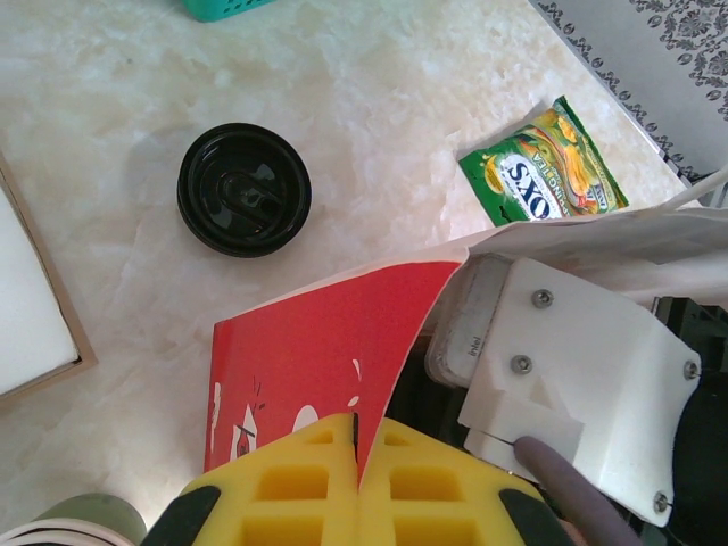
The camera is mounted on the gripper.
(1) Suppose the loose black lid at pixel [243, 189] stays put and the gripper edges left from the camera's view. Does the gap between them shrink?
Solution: Yes.
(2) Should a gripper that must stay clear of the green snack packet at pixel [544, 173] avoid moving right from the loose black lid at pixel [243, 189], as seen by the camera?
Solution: Yes.
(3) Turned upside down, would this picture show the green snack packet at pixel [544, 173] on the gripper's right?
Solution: No.
